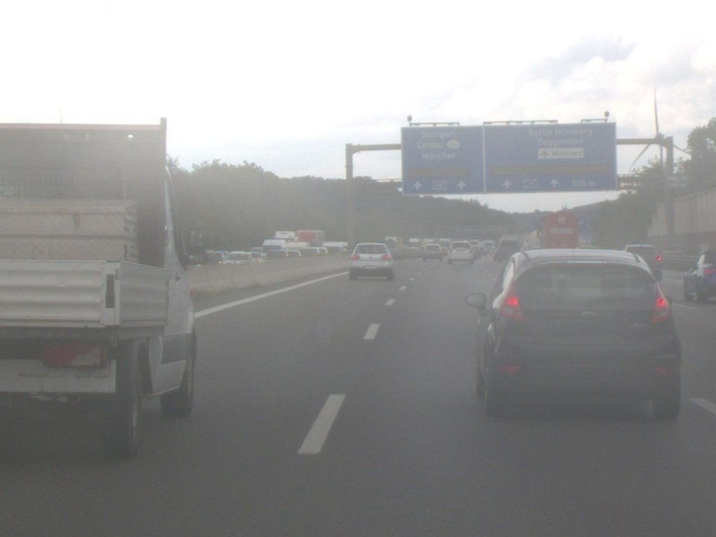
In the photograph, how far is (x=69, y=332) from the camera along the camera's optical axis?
38.7ft

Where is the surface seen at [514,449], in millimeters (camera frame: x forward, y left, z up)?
(16209, -1166, -1339)

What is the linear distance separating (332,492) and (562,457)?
9.00 ft

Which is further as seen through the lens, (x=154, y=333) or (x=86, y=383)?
(x=154, y=333)

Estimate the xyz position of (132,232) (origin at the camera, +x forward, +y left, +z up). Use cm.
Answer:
(1458, 151, 24)

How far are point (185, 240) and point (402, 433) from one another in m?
2.42

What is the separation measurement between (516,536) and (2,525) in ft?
9.03

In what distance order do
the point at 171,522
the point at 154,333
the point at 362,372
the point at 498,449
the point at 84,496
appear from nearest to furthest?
1. the point at 171,522
2. the point at 84,496
3. the point at 154,333
4. the point at 498,449
5. the point at 362,372

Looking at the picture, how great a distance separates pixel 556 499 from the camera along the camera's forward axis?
12931mm

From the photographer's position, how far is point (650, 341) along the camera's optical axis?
1676cm

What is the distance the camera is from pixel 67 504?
502 inches

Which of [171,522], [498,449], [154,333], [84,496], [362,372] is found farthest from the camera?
[362,372]

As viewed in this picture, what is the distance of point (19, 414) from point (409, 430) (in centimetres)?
542

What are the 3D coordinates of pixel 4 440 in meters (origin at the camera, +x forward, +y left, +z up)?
(13.18, 2.14, -1.03)

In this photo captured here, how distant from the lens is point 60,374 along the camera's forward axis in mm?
12087

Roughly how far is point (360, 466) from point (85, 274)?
3.61 meters

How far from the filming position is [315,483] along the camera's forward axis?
13.7 m

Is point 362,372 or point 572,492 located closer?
point 572,492

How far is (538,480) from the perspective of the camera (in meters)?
14.2

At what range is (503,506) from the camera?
497 inches

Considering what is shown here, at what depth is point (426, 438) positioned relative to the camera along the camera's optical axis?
55.8 ft

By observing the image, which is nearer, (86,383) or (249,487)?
(86,383)

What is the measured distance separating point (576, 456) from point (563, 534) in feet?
14.5
